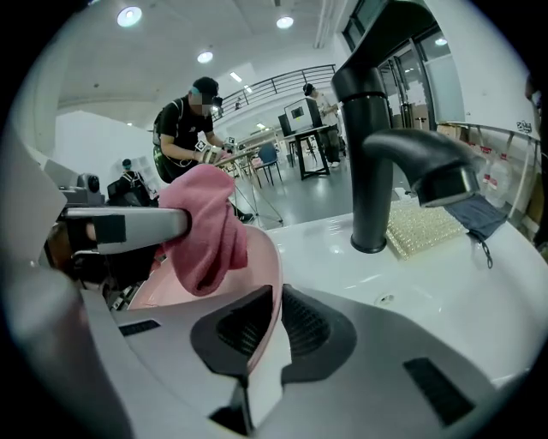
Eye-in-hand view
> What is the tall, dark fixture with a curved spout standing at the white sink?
A faucet
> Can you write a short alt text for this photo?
A wide-angle gripper view of a pink cloth, a basin and a sink in a bright room where people are working.
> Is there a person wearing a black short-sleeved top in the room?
Yes, there is.
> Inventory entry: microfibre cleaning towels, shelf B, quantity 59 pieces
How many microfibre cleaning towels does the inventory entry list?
The entry lists 59 pieces.
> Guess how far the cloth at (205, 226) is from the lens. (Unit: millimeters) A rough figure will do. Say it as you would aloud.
One hundred seven millimetres
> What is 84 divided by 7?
12
